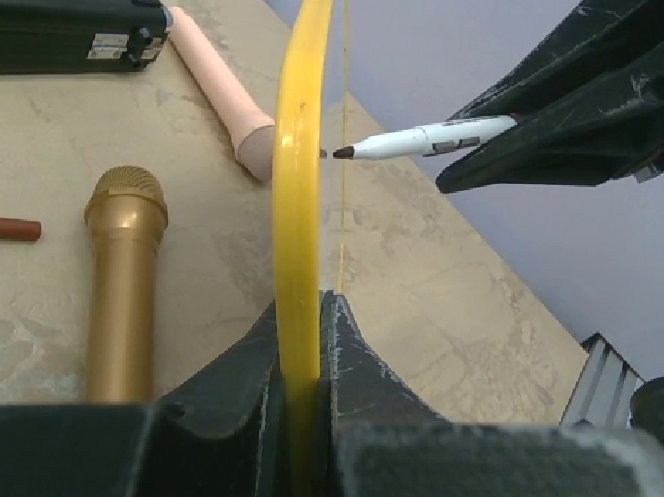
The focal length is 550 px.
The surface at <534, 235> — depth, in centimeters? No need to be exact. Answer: 70 cm.
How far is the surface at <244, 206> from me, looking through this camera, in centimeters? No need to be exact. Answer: 46 cm.
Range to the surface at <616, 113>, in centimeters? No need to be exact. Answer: 18 cm.
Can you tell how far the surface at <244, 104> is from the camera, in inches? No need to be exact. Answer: 19 in.
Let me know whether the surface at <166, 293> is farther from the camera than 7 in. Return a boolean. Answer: True
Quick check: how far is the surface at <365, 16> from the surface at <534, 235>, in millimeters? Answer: 381 mm.
